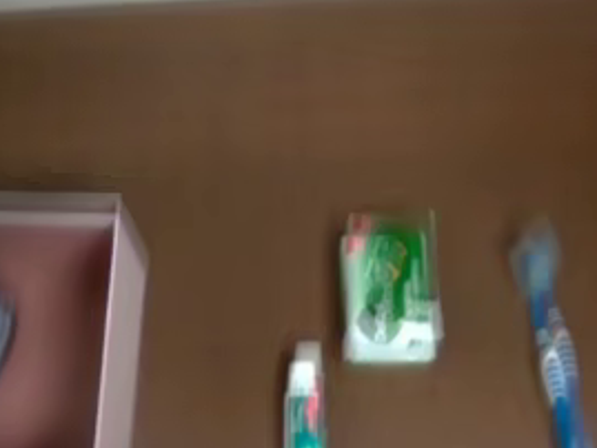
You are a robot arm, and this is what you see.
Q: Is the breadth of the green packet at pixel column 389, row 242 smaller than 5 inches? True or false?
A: true
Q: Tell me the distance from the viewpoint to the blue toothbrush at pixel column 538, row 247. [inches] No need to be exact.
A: about 19 inches
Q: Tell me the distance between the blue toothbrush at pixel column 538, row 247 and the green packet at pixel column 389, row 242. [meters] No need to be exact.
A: about 0.10 meters
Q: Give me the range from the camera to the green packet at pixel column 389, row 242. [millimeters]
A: about 480 millimeters
